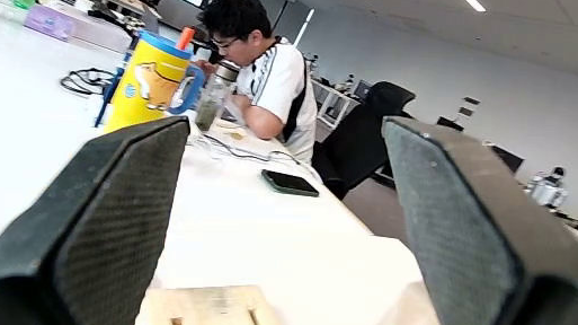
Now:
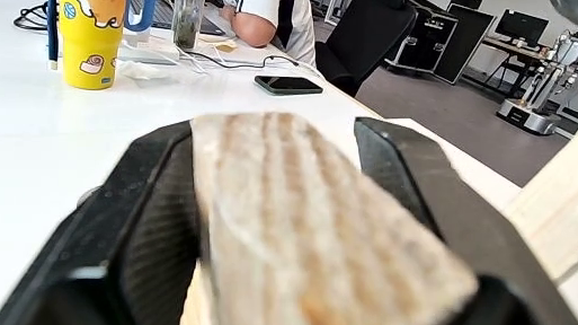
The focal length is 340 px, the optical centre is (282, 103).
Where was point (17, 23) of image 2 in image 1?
[63, 82]
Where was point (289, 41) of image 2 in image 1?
[290, 137]
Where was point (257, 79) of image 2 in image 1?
[263, 173]
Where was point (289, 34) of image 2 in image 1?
[292, 130]
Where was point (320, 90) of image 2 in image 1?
[317, 194]
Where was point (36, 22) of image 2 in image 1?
[79, 84]
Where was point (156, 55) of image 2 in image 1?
hidden
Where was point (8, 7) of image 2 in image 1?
[55, 65]
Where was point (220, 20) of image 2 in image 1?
[232, 106]
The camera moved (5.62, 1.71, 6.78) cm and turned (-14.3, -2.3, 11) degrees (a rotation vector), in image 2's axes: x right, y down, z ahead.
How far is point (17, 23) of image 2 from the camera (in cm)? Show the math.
Same point in image 1: (63, 82)
Lens distortion: small
Corrected for the turn = (63, 82) rotated by (14.3, 2.3, -11) degrees = (67, 38)
Parallax in x = 67 - 17 = 50 px
Pixels from centre = 67 - 282 = -215 px
Depth = (focal length * move right - pixels from centre * move ahead) / parallax = (340 * 5.62 - (-215) * 6.78) / 50 = (1910.8 - (-1457.7)) / 50 = 3368.5 / 50 = 67.4 cm
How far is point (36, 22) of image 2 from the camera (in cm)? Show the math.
Same point in image 1: (79, 84)
Lens distortion: small
Corrected for the turn = (79, 84) rotated by (14.3, 2.3, -11) degrees = (83, 37)
Parallax in x = 83 - 36 = 47 px
Pixels from centre = 83 - 282 = -199 px
Depth = (focal length * move right - pixels from centre * move ahead) / parallax = (340 * 5.62 - (-199) * 6.78) / 47 = (1910.8 - (-1349.22)) / 47 = 3260.02 / 47 = 69.4 cm
